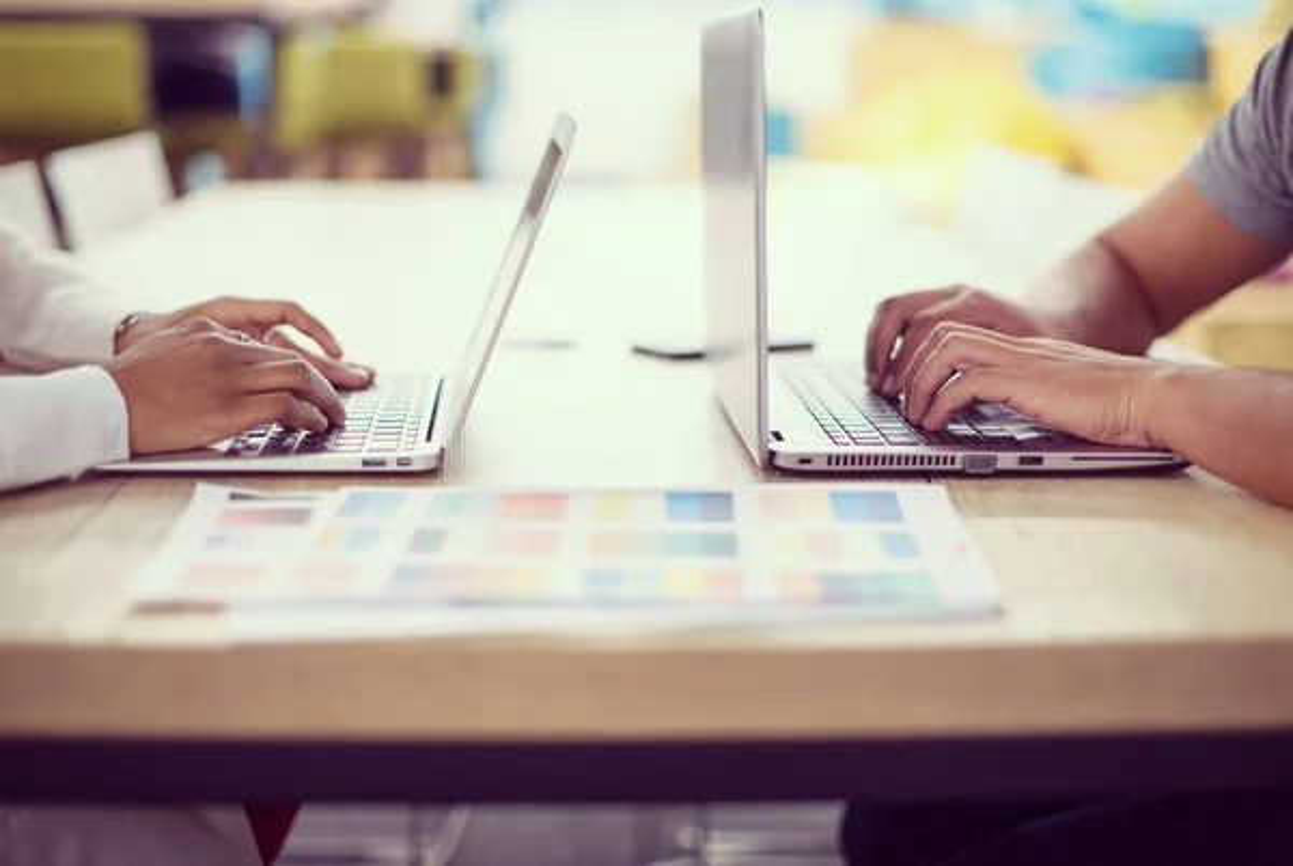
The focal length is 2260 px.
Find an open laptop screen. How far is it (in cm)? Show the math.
Location: (507, 278)
Edge pixels: (451, 438), (572, 119)
Size in pixels = √((572 - 451)² + (438 - 119)²) = 341 px
Physical size ≈ 18.7 cm
Depth = focal length × physical size / size in pixels = 2260 × 18.7 / 341 = 123.9 cm
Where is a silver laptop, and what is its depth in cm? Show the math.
Location: (393, 399)
Edge pixels: (100, 468), (574, 136)
Size in pixels = √((574 - 100)² + (468 - 136)²) = 579 px
Physical size ≈ 31.3 cm
Depth = focal length × physical size / size in pixels = 2260 × 31.3 / 579 = 122.2 cm
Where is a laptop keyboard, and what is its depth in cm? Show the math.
Location: (891, 425)
Edge pixels: (791, 388), (1082, 440)
Size in pixels = √((1082 - 791)² + (440 - 388)²) = 296 px
Physical size ≈ 16.4 cm
Depth = focal length × physical size / size in pixels = 2260 × 16.4 / 296 = 125.2 cm
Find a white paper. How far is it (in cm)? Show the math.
Location: (567, 556)
Edge pixels: (141, 576), (981, 556)
Size in pixels = √((981 - 141)² + (576 - 556)²) = 840 px
Physical size ≈ 38.1 cm
Depth = focal length × physical size / size in pixels = 2260 × 38.1 / 840 = 102.5 cm
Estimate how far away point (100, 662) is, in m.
0.936
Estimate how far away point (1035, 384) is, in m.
1.201
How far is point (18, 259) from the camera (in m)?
1.478
